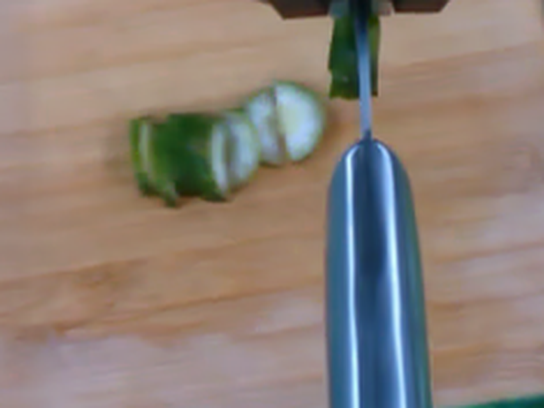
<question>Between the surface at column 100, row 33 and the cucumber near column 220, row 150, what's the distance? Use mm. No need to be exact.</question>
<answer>75 mm</answer>
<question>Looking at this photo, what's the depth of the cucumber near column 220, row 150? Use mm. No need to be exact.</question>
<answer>420 mm</answer>
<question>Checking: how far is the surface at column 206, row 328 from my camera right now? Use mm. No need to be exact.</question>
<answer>418 mm</answer>
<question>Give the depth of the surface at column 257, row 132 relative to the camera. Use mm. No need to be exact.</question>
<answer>424 mm</answer>
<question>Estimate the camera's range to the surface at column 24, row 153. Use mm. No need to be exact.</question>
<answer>440 mm</answer>
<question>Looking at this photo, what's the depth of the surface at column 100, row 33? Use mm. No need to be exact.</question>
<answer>445 mm</answer>
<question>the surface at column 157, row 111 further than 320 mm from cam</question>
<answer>Yes</answer>
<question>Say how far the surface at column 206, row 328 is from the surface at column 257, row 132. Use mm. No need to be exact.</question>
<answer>82 mm</answer>
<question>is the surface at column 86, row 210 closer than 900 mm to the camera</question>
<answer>Yes</answer>
